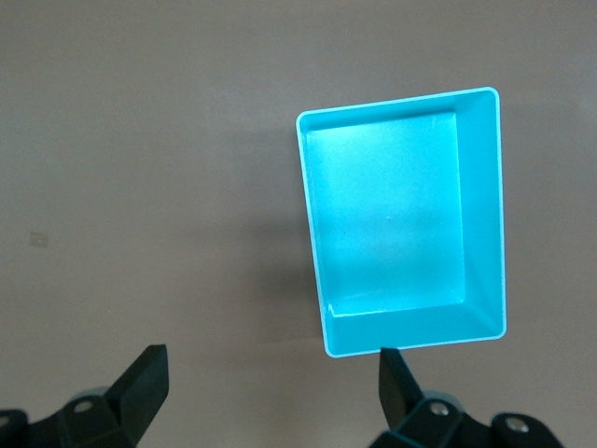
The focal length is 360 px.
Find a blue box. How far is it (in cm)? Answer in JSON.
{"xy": [403, 173], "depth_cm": 53.1}
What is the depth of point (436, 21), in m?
0.495
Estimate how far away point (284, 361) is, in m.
0.588
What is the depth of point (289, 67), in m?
0.507
